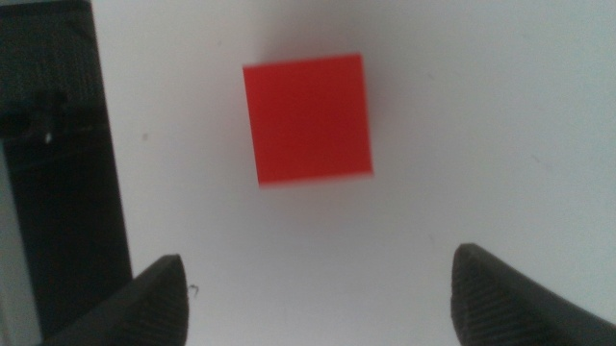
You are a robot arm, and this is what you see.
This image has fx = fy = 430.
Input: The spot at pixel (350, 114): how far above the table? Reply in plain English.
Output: Measured up from the table, the spot at pixel (350, 114) is at 2 inches.
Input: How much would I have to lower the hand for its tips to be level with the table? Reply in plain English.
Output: The fingertips are 4 inches off the table.
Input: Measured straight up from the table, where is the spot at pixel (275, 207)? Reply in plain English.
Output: Relative to the table, the height of the spot at pixel (275, 207) is 0 inches.
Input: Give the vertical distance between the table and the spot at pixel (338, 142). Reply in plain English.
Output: The spot at pixel (338, 142) is 2 inches above the table.
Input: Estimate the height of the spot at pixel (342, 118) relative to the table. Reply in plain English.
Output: The spot at pixel (342, 118) is 2 inches above the table.
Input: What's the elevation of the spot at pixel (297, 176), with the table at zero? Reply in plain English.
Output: The spot at pixel (297, 176) is 2 inches above the table.
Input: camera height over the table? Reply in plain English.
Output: The lens's height over the table is 9 inches.
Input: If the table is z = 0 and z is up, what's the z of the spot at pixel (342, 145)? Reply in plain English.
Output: The spot at pixel (342, 145) is 2 inches above the table.
